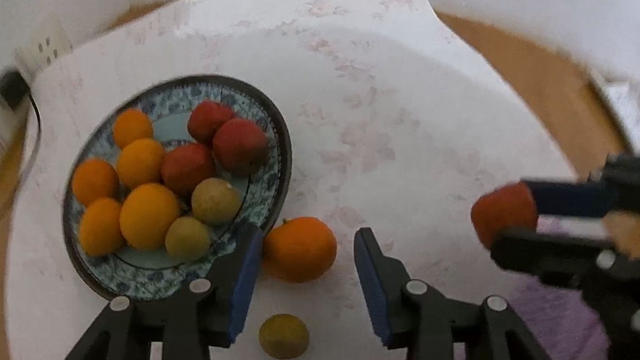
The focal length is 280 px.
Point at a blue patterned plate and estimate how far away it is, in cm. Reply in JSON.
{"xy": [138, 275], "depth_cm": 12.9}
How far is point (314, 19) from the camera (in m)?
0.28
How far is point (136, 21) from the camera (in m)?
0.28
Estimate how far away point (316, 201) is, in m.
0.16
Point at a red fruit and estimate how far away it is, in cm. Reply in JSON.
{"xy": [241, 148], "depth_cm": 14.7}
